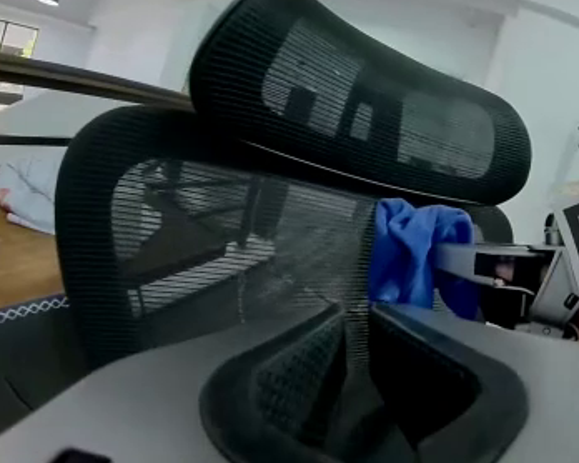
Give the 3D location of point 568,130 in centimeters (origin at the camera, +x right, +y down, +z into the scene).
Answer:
(138.7, -45.7, 70.4)

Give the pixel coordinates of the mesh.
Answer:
[193,247]

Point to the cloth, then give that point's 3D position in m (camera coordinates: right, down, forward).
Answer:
(408, 253), at (0.109, 0.024, 0.218)

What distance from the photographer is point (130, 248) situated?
0.628ft

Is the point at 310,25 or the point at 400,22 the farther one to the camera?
the point at 400,22

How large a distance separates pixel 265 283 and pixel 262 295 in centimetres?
1.1

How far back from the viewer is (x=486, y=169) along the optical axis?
222 mm

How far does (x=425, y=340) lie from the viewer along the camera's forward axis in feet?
0.236

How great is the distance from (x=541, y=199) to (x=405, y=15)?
2.856 m

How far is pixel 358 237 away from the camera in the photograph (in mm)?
245

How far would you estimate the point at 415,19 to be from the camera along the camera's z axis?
2.101 metres

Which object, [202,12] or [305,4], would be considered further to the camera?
[202,12]

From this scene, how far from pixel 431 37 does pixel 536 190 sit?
2.448m

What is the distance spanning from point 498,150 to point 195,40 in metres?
4.050

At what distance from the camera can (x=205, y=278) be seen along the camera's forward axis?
8.52 inches

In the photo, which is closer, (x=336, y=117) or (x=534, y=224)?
(x=336, y=117)

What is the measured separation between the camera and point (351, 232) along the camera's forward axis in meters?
0.242

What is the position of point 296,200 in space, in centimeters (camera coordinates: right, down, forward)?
(0.6, -2.7, 22.1)

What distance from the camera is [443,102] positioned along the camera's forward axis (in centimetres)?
21.7
